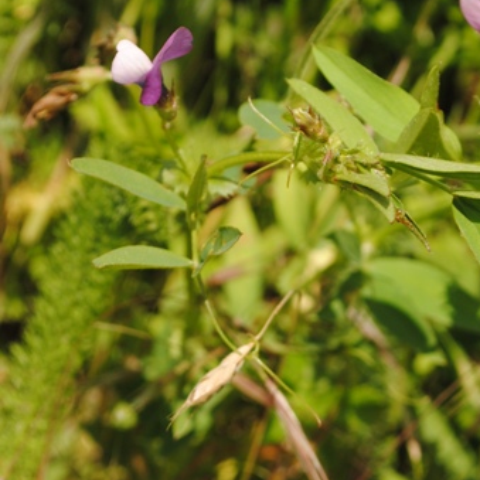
Between the flower standard petal at (163,55) and the point at (70,453), the one more in the foreground is the flower standard petal at (163,55).
The flower standard petal at (163,55) lies at a distance from the point at (221,477) of about 180 mm.
From the lens, the point at (466,463) is about 435 mm away.
In this image, the depth of the point at (343,378) is roughly 419 mm.
In this image, the depth of the point at (221,477) is roughly 430 mm.
